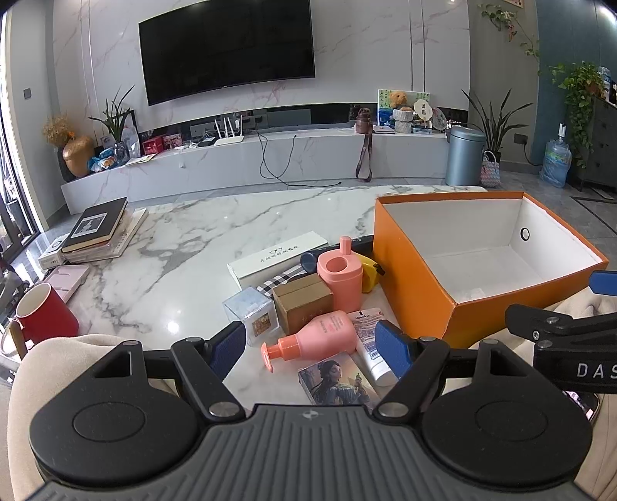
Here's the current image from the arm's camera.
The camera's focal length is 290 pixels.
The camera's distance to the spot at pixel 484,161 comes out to 1.63 m.
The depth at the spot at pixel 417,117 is 1.74 m.
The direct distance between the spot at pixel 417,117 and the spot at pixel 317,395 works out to 1.99 m.
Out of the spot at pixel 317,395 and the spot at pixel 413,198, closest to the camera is the spot at pixel 317,395.
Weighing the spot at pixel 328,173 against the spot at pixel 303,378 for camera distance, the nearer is the spot at pixel 303,378.
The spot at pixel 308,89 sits 1.73 m from the camera.
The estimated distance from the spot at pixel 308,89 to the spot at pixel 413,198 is 1.73 m.
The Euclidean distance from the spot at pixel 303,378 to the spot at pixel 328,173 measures 1.71 m.
